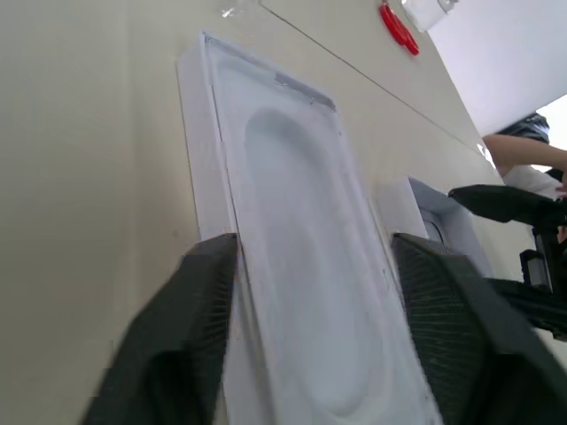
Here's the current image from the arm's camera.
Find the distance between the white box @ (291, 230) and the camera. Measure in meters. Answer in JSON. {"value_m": 0.151}
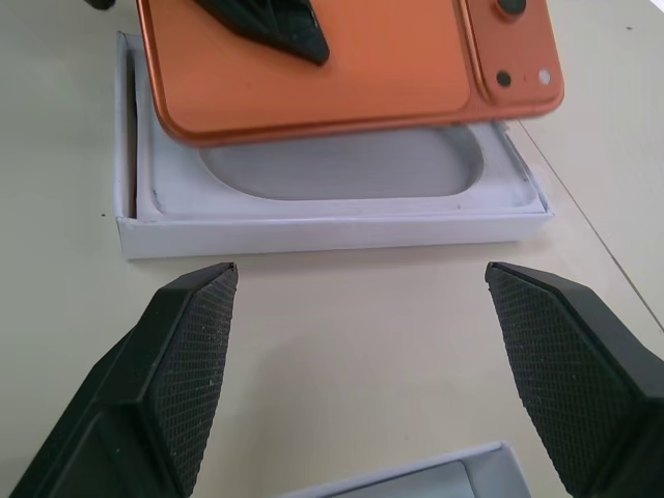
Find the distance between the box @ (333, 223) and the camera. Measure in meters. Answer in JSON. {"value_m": 0.155}
